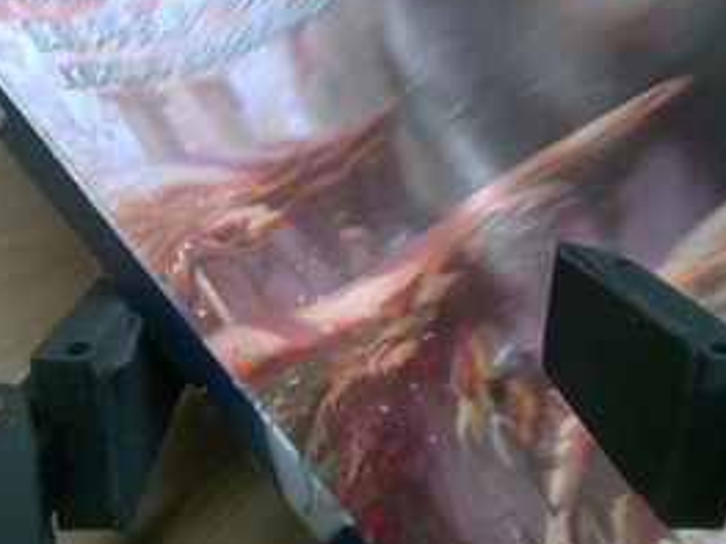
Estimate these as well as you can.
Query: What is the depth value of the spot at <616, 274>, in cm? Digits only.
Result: 8.1
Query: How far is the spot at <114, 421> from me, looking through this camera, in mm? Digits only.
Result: 63
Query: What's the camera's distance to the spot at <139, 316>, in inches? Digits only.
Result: 2.9
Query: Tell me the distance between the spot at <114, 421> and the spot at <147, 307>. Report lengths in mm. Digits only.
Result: 16
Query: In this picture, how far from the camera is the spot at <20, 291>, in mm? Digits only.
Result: 118
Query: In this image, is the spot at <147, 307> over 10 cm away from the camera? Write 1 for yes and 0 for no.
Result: 0
